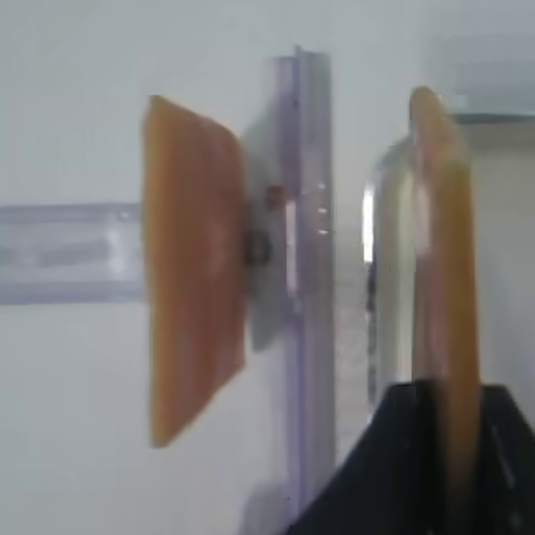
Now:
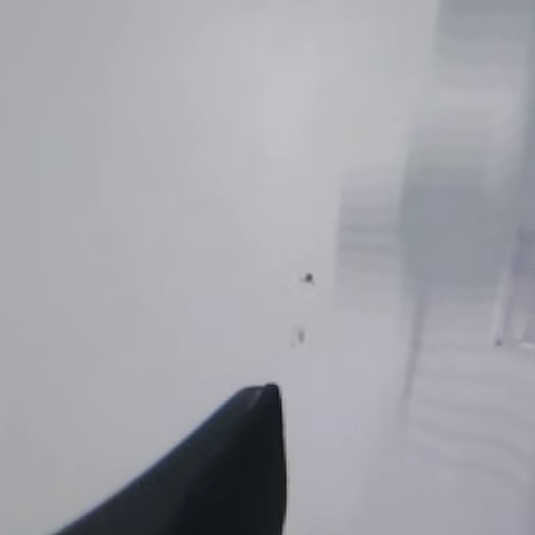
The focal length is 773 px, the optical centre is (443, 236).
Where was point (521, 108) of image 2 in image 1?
out of view
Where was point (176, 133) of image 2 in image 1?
out of view
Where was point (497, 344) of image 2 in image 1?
out of view
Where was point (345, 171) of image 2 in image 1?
out of view
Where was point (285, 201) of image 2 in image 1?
out of view
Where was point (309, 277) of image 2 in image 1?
out of view
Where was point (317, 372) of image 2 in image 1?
out of view
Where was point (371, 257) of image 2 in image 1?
out of view
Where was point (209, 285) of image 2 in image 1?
out of view
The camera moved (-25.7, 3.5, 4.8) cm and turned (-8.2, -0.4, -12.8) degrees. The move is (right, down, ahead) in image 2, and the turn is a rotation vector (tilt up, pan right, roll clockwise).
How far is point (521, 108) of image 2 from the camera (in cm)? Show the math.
Same point in image 1: out of view, so can't triangulate
Depth ≈ 23.8 cm
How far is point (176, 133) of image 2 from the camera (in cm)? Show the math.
Same point in image 1: out of view, so can't triangulate
Depth ≈ 23.9 cm
